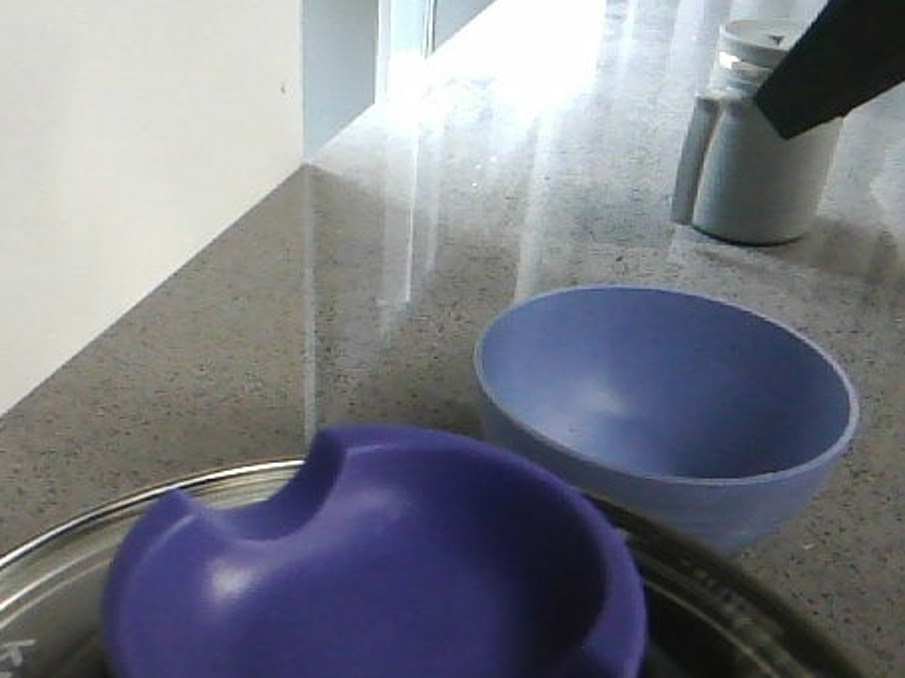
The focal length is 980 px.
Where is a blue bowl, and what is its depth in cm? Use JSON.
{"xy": [682, 405], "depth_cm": 45.7}
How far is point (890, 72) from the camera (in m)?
0.340
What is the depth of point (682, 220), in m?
0.665
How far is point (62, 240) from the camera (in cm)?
48.0
